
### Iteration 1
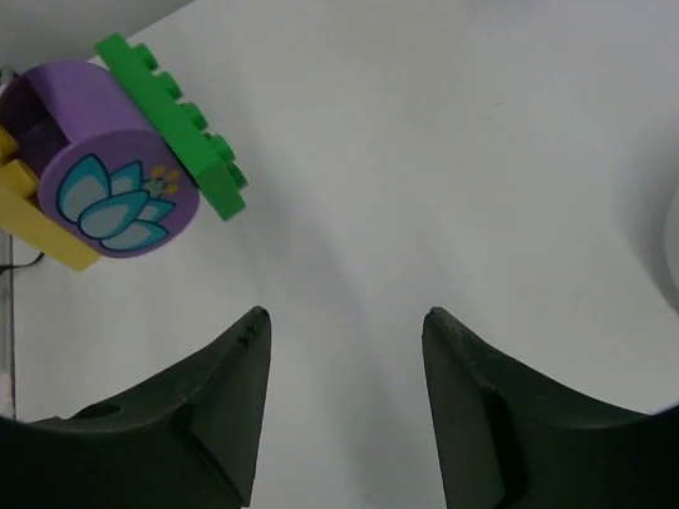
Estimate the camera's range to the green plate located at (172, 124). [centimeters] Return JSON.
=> {"value_cm": 14.5}
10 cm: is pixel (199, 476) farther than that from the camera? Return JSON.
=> {"value": false}
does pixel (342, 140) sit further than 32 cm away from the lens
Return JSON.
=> {"value": true}

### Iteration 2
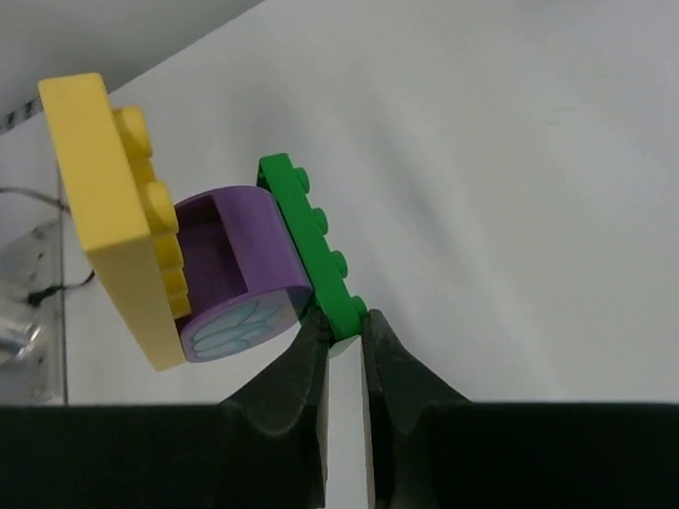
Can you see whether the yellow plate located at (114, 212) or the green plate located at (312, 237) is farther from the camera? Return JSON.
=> {"value": "green plate"}

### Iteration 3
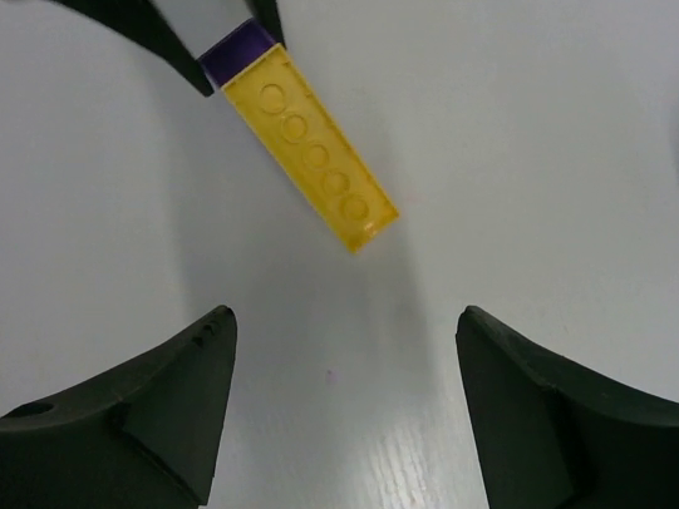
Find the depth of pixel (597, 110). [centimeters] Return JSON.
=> {"value_cm": 29.0}

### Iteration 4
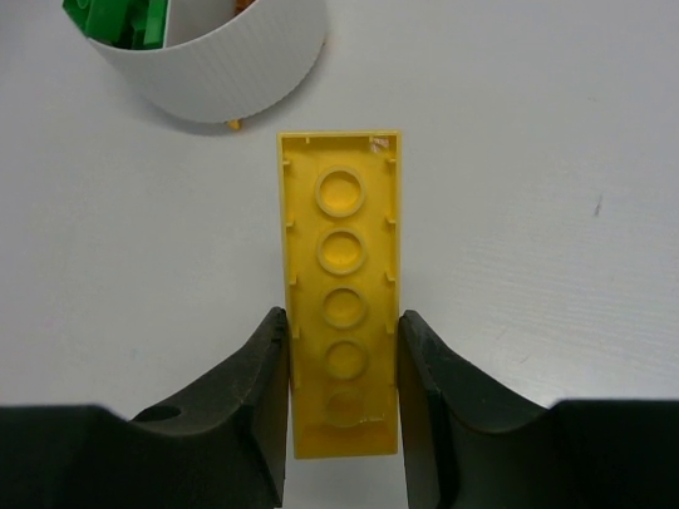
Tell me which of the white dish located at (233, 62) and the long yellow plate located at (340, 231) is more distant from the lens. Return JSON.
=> {"value": "white dish"}

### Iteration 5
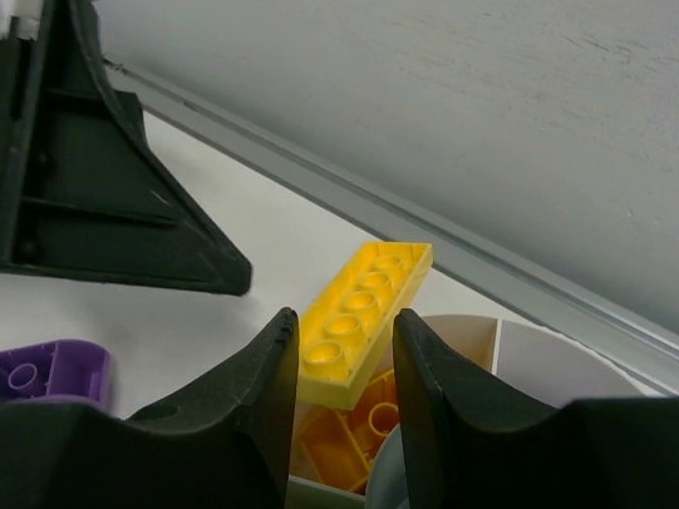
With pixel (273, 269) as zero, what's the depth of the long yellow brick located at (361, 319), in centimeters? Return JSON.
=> {"value_cm": -15.9}
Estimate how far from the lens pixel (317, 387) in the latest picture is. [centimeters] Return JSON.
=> {"value_cm": 14.5}
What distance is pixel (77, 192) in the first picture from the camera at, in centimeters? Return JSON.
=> {"value_cm": 13.6}
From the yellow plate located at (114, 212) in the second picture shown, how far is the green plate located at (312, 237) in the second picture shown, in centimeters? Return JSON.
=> {"value_cm": 7.5}
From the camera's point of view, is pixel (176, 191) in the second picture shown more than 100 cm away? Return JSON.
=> {"value": false}
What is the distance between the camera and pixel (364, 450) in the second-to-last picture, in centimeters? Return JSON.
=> {"value_cm": 14.7}
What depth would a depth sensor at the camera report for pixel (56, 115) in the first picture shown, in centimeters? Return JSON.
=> {"value_cm": 12.9}
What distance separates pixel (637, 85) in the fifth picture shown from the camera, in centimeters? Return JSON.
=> {"value_cm": 24.2}
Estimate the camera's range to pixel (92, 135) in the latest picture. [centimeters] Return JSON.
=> {"value_cm": 17.2}
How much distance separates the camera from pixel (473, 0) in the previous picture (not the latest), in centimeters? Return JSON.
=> {"value_cm": 34.3}
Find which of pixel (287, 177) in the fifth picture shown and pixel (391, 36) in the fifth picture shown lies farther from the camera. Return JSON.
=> {"value": "pixel (287, 177) in the fifth picture shown"}
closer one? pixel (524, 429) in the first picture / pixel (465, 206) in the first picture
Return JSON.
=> {"value": "pixel (524, 429) in the first picture"}
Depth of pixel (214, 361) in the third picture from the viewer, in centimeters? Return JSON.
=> {"value_cm": 12.8}
